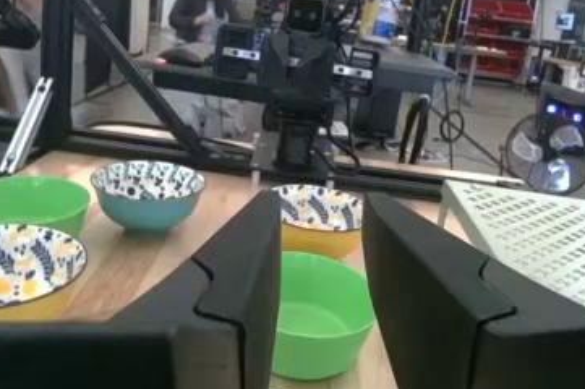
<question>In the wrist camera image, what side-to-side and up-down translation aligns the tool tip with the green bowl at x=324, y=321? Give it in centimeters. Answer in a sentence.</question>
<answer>To line the gripper up with the green bowl at x=324, y=321, it should move 3.3 cm right and 25.6 cm down.</answer>
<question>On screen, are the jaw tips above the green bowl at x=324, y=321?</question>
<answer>Yes.</answer>
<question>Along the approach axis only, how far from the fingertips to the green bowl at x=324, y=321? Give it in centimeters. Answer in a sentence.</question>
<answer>For the fingertips to be even with the green bowl at x=324, y=321, the arm must advance 26.1 cm.</answer>
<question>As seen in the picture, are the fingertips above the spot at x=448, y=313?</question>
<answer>Yes.</answer>
